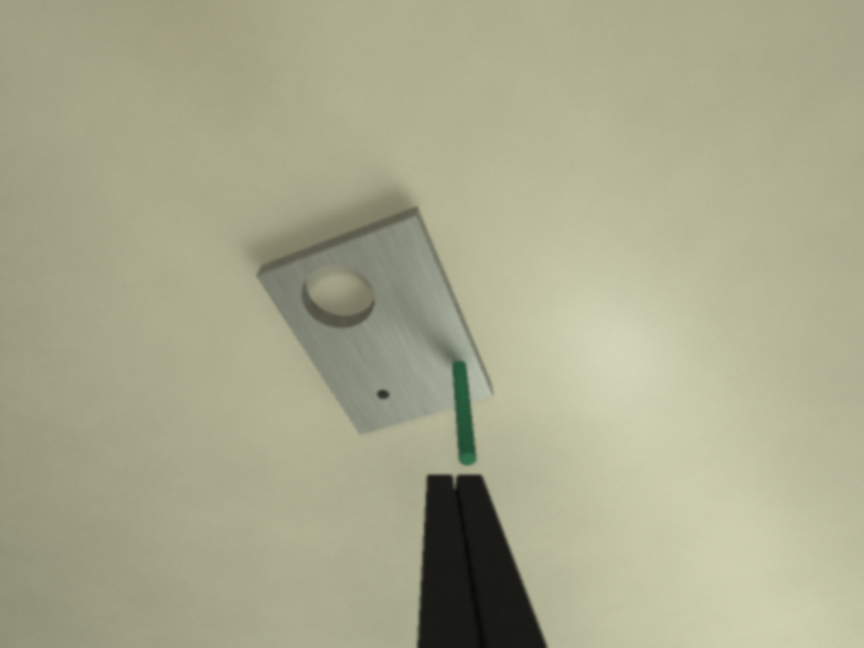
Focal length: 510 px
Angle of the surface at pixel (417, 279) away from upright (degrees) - 90°
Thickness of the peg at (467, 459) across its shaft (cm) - 0.6 cm
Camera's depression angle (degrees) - 57°
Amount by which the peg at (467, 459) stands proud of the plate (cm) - 5.2 cm
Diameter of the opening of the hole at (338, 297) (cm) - 2.9 cm
